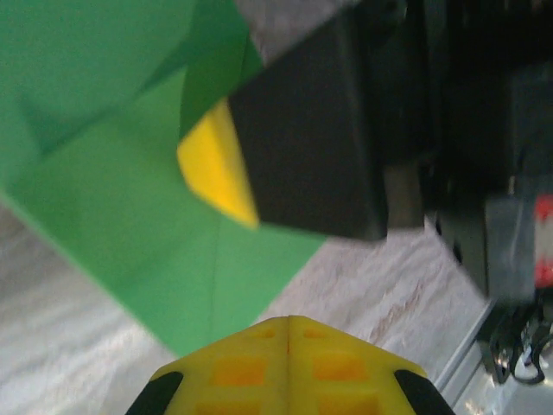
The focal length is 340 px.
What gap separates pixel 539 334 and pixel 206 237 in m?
0.35

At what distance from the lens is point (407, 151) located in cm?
8.6

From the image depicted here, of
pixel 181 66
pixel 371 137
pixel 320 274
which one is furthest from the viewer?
pixel 320 274

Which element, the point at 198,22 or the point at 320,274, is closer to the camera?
the point at 198,22

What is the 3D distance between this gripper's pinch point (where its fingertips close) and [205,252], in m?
0.05

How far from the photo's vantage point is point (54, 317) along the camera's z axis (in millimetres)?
105

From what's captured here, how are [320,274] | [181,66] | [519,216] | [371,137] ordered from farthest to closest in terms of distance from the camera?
[320,274], [181,66], [371,137], [519,216]

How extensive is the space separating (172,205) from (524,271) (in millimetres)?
104

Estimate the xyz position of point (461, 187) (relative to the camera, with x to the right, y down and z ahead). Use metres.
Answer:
(0.039, -0.004, 0.072)

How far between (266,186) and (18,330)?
86 mm

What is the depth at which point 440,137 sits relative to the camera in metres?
0.08

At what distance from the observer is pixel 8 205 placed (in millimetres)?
95

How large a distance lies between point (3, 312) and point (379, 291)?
0.17 meters

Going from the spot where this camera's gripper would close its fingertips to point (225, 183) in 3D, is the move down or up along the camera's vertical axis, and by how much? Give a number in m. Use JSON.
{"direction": "up", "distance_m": 0.042}

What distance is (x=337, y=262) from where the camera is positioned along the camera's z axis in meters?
0.17

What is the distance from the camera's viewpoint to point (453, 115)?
0.251ft

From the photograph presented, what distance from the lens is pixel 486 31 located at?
0.07 m

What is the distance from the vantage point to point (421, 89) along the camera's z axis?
82 millimetres

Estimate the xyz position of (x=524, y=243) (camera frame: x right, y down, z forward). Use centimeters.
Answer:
(4.7, 0.7, 6.4)

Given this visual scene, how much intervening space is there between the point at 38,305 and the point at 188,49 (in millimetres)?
96

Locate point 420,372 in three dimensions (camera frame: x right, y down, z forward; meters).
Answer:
(0.026, 0.031, 0.063)

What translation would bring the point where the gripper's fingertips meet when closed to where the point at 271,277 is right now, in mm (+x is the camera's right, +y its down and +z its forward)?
(-5, -4, 57)

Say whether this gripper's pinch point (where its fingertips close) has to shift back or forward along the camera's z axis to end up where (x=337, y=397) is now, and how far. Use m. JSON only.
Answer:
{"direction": "back", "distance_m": 0.035}

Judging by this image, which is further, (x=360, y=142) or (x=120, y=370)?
(x=120, y=370)

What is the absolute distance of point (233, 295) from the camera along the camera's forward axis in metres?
0.14

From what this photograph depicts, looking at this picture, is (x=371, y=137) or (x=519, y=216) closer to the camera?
(x=519, y=216)

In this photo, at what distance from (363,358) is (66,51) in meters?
0.11
